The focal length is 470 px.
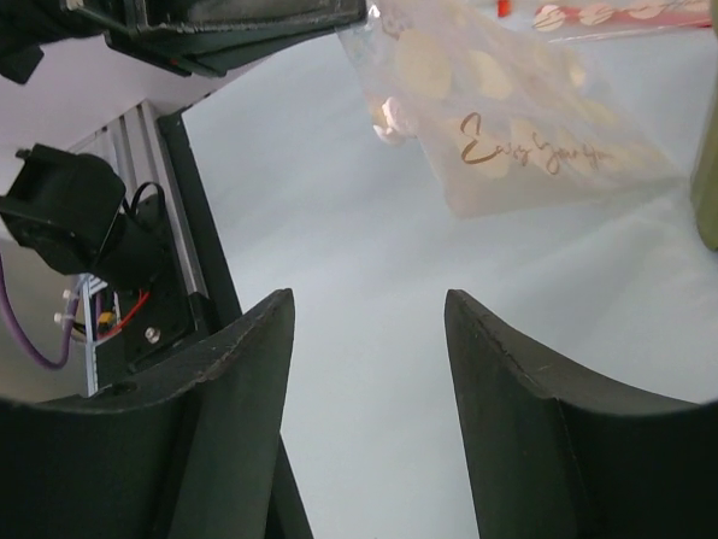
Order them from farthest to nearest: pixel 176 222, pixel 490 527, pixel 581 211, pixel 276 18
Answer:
pixel 176 222 → pixel 581 211 → pixel 276 18 → pixel 490 527

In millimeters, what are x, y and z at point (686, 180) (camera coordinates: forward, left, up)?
(367, -261, 71)

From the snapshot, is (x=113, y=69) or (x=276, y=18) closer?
(x=276, y=18)

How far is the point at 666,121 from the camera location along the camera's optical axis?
0.403 meters

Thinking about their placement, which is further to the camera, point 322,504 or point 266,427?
point 322,504

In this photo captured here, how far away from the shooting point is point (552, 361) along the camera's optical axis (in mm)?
88

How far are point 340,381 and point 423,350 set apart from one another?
2.82 inches

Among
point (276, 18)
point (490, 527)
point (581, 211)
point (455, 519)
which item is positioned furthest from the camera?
point (581, 211)

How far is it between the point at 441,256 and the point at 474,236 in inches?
1.30

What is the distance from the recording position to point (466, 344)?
0.117 m

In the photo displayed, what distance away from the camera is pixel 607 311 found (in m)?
0.332

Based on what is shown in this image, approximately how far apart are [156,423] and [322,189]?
0.465m

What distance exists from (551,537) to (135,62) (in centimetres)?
69.8

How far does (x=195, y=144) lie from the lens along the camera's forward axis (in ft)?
2.165

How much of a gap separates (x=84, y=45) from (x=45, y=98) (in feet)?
0.293

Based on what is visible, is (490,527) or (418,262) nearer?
(490,527)

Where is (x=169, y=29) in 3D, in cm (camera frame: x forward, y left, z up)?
(19.0, 7.6, 9.7)

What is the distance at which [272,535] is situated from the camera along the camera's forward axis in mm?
328

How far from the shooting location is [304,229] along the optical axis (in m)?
0.490

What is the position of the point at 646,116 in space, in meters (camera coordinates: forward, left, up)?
(0.413, -0.257, 0.137)

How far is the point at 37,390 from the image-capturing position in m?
0.491

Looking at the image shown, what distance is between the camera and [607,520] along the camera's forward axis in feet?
0.170

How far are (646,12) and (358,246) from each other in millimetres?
385
